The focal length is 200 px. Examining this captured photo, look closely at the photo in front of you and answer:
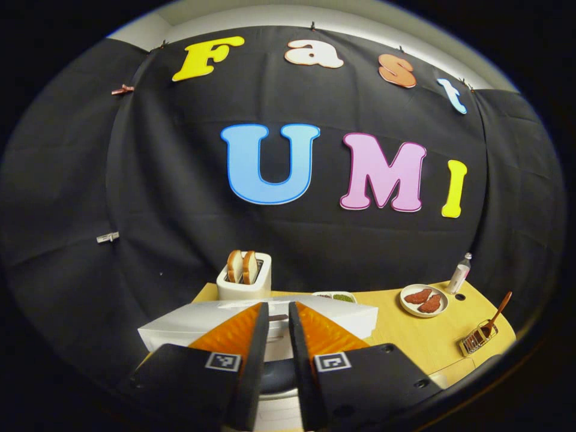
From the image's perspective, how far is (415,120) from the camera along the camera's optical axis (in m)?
0.54

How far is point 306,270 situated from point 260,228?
255 millimetres

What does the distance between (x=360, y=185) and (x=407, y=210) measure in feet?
0.76

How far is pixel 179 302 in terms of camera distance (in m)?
0.69

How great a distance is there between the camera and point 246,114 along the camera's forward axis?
0.56 meters

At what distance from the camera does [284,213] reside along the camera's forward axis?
2.114ft

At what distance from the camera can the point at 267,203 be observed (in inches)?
25.03

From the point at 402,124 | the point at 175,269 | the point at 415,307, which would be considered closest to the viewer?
the point at 415,307

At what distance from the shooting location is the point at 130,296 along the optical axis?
54.7 centimetres

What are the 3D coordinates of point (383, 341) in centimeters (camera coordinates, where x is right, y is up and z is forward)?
(26.9, -38.0, 36.1)

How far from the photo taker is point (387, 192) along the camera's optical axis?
2.051 feet

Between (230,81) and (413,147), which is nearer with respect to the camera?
(230,81)

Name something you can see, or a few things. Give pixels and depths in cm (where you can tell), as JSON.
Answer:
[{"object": "toaster", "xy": [244, 294], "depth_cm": 40.4}, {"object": "spoon", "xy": [498, 311]}]

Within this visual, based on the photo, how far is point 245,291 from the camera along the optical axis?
1.329ft

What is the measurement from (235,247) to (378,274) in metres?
0.59

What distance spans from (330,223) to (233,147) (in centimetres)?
44.8

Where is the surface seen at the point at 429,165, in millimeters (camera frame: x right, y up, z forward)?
(571, 232, 588)
